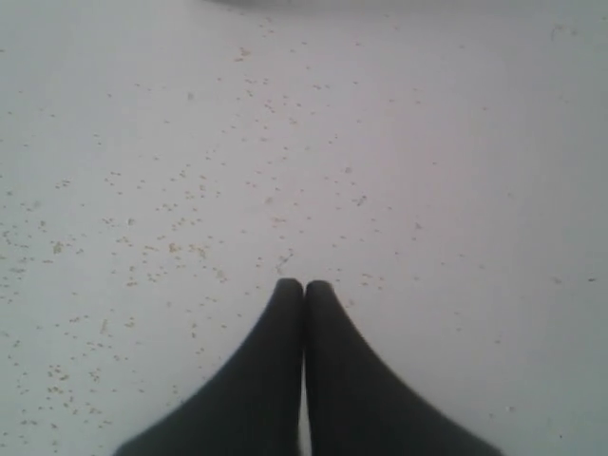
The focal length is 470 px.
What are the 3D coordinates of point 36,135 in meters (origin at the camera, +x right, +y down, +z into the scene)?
(-0.188, -0.051, 0.334)

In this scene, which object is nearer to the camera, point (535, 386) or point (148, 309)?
point (535, 386)

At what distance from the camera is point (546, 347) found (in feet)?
0.921

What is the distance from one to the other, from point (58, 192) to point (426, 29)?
0.903 feet

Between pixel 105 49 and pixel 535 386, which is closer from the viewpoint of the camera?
pixel 535 386

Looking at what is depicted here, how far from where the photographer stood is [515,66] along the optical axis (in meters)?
0.311

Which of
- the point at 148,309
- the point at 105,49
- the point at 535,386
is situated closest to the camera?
the point at 535,386

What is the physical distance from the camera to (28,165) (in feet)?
1.084

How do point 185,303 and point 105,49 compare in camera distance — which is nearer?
point 185,303

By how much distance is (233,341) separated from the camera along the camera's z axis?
0.299 m

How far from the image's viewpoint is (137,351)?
30.2cm

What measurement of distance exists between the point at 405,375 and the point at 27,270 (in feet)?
0.840

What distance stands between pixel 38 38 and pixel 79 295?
19.2 centimetres

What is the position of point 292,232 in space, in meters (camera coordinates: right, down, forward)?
(-0.007, 0.016, 0.307)

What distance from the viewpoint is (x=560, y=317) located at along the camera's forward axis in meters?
0.282

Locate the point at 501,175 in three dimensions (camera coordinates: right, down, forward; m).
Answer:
(0.126, -0.021, 0.300)

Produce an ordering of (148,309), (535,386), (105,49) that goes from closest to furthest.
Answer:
(535,386)
(148,309)
(105,49)

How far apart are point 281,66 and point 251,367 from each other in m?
0.275

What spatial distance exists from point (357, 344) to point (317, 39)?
0.277 metres

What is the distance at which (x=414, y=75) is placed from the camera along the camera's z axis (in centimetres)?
31.7

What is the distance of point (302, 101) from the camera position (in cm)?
32.1

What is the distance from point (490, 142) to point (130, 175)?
0.241m

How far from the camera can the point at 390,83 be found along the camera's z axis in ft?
1.041
